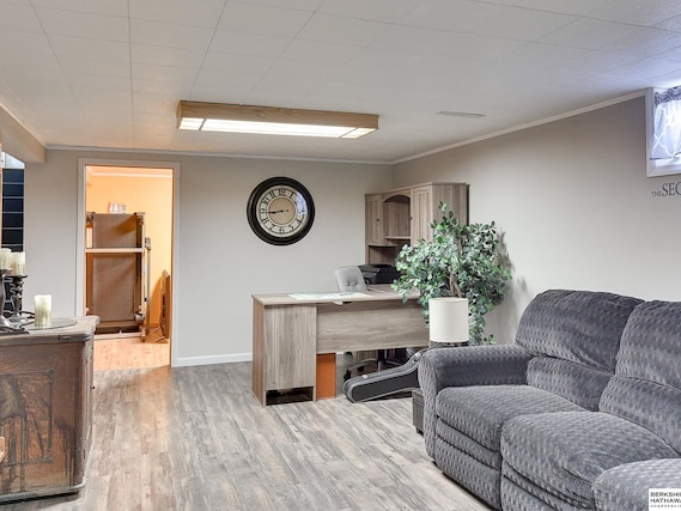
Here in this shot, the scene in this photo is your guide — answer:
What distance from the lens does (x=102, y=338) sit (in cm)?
760

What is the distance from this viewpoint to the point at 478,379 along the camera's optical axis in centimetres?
333

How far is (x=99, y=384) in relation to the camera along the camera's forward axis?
17.3ft

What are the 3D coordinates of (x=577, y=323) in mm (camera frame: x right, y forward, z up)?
(1332, 3088, -384)

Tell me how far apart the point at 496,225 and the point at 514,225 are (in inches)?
9.9

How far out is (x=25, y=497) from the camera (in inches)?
113

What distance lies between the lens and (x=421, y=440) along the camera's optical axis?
3.74 m

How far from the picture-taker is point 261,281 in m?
6.38

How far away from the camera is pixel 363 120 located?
13.8 ft

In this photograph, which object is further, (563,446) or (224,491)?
(224,491)

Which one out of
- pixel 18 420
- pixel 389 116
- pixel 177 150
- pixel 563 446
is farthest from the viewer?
pixel 177 150

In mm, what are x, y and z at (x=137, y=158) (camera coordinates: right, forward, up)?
(-2149, 5905, 1025)

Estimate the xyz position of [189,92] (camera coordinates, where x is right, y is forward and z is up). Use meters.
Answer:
(-0.96, 3.56, 1.04)

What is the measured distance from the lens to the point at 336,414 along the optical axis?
4353 mm

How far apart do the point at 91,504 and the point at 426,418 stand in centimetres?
190

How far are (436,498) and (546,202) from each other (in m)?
2.47

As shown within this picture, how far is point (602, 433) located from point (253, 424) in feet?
8.37

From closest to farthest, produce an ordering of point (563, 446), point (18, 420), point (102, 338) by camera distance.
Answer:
point (563, 446), point (18, 420), point (102, 338)

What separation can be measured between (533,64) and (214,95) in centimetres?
198

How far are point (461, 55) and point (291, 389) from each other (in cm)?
332

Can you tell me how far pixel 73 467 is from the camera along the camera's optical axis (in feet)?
9.64

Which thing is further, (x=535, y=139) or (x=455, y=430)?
(x=535, y=139)

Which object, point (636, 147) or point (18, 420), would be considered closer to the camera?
point (18, 420)
